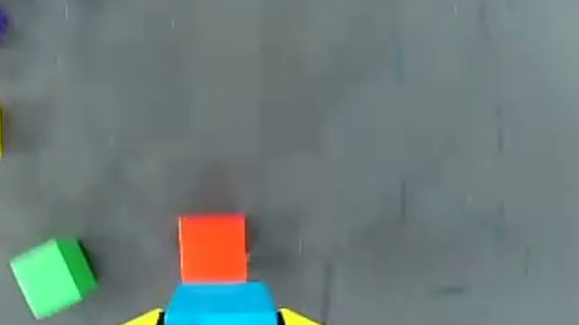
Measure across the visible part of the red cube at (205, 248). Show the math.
Actual span ≈ 3.1 cm
Edges: (179, 248), (247, 248)
Span in the image = 247 - 179 = 68 px
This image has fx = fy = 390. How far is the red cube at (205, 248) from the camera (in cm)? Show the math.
Distance = focal length * actual span / span in the image = 390 * 3.1 / 68 = 17.8 cm
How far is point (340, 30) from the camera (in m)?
0.216
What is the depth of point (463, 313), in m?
0.212
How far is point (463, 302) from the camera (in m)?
0.212
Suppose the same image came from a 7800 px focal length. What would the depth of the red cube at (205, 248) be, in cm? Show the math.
Distance = focal length * actual span / span in the image = 7800 * 3.1 / 68 = 355.6 cm
